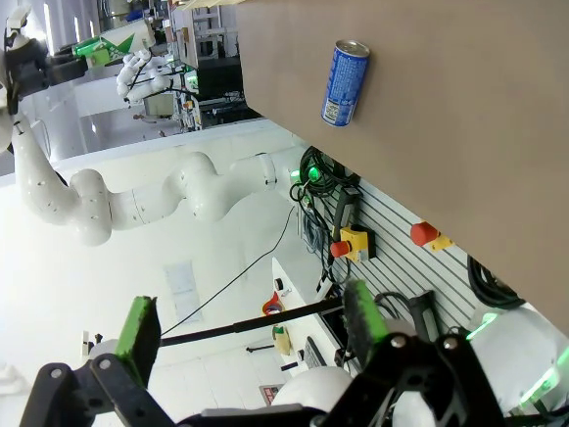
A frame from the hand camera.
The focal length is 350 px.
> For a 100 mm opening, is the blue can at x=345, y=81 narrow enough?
Yes.
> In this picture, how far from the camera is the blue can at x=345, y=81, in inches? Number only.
19.2
